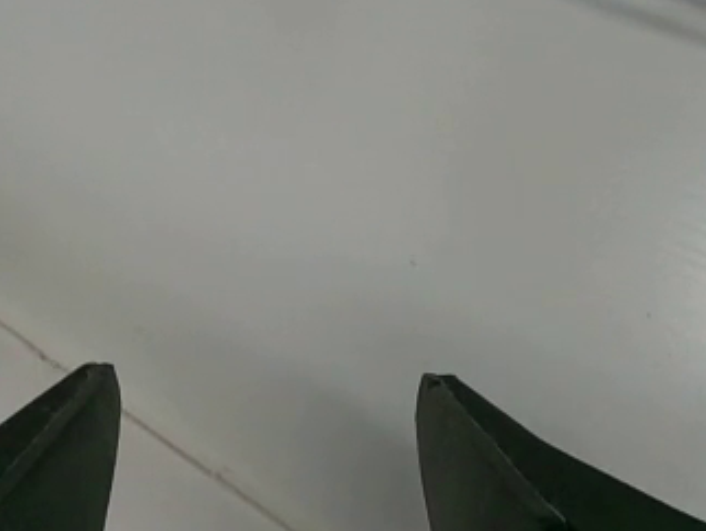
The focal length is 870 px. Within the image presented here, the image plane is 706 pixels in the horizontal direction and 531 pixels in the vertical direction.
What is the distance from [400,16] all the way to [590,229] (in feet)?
0.362

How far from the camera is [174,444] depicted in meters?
0.355

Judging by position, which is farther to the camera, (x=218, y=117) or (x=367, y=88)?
(x=218, y=117)

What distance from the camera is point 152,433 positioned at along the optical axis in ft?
1.176

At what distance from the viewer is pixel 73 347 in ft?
1.251

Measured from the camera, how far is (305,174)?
344 millimetres

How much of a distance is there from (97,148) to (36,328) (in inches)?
3.49

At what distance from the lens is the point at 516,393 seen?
11.91 inches

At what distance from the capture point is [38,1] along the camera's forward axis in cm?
41.4

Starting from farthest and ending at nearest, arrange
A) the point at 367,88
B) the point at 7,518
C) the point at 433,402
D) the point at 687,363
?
the point at 367,88 > the point at 687,363 > the point at 433,402 > the point at 7,518

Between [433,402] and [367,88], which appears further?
[367,88]

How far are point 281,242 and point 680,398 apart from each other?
0.155 meters

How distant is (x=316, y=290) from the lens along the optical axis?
337mm

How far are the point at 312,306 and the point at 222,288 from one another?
0.042m

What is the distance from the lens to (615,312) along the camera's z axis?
29.3 cm

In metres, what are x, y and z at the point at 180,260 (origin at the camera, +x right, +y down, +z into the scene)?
(-0.074, -0.002, 0.364)

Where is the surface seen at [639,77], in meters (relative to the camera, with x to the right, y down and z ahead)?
(0.095, -0.063, 0.298)

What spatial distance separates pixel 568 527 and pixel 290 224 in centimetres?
26.9

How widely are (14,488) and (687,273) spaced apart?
0.801ft

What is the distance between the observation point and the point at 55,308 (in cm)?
38.8

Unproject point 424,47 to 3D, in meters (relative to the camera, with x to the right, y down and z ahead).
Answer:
(0.026, -0.083, 0.330)

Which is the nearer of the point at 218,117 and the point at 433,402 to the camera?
the point at 433,402

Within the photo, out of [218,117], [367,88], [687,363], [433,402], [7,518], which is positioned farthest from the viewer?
[218,117]
